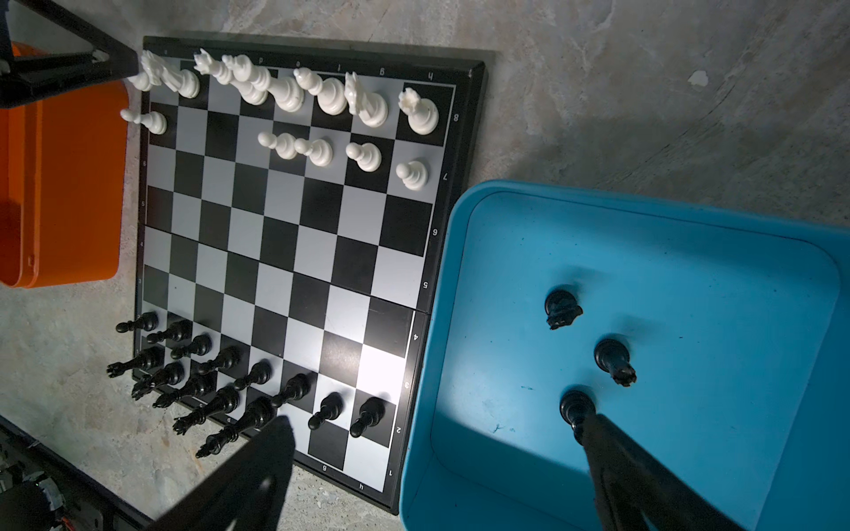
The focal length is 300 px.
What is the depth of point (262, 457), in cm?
8.4
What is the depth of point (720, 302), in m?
0.16
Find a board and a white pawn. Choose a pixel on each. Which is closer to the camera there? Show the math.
Board: at (290, 253), depth ≈ 21.6 cm
White pawn: at (317, 150), depth ≈ 19.1 cm
Depths: 19.1 < 21.6
Closer to the camera: white pawn
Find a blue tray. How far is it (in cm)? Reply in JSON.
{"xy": [721, 297], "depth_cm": 15.6}
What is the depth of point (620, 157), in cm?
16.6
